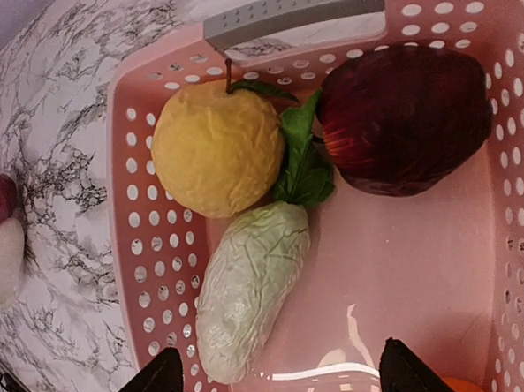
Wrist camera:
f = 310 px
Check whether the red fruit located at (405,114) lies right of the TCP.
yes
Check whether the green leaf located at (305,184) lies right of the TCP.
yes
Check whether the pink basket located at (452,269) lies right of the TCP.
yes
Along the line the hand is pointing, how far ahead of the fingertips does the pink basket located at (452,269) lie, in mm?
65 mm
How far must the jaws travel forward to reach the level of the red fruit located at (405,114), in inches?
2.0 in
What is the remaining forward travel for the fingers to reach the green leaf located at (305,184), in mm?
92 mm
